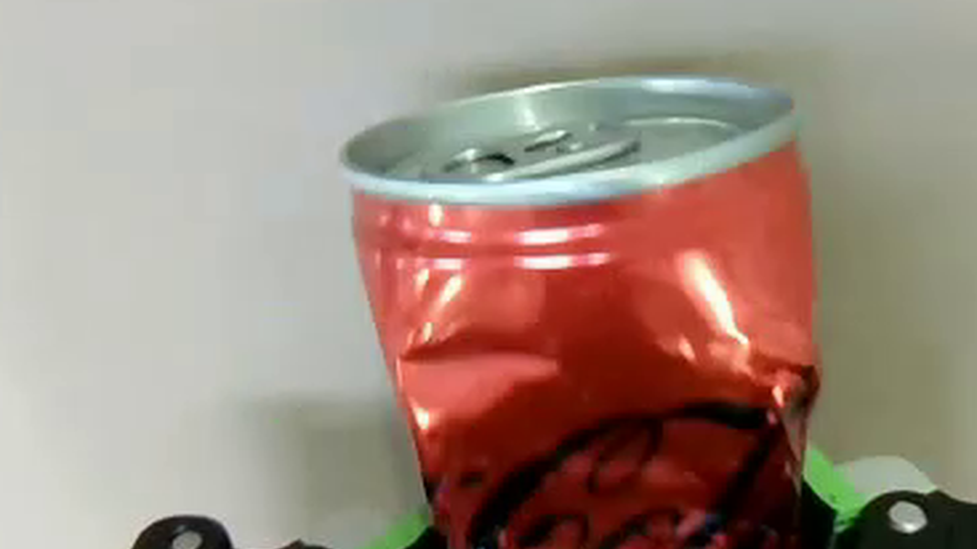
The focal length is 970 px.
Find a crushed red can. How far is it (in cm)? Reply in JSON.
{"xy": [584, 251], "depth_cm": 10.3}
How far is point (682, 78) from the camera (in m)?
0.12
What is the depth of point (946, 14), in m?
0.13
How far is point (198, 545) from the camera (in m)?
0.10
